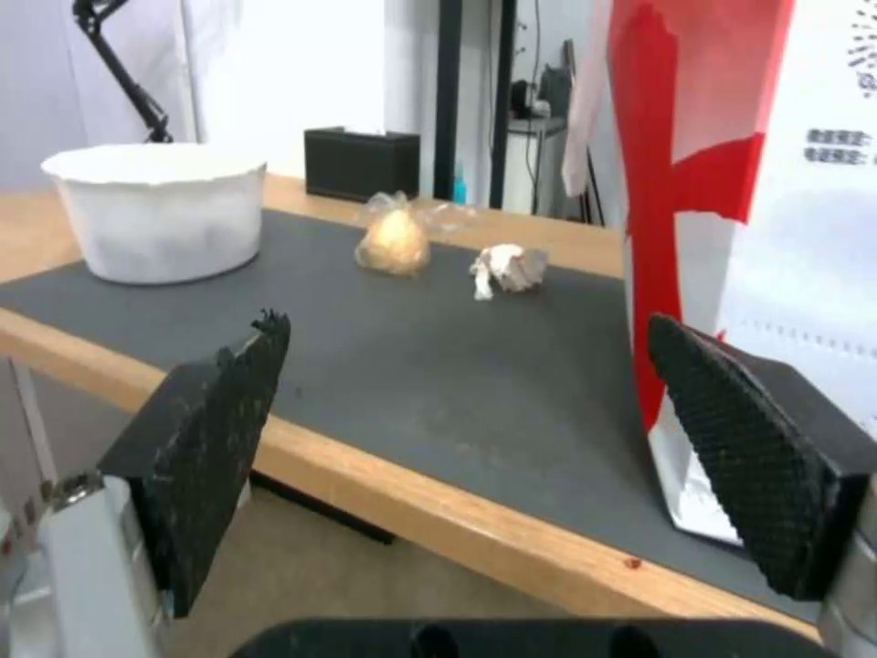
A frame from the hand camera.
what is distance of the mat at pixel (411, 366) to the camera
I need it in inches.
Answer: 15
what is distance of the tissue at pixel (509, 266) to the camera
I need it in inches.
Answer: 20
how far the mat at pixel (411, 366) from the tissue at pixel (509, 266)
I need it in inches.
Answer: 7
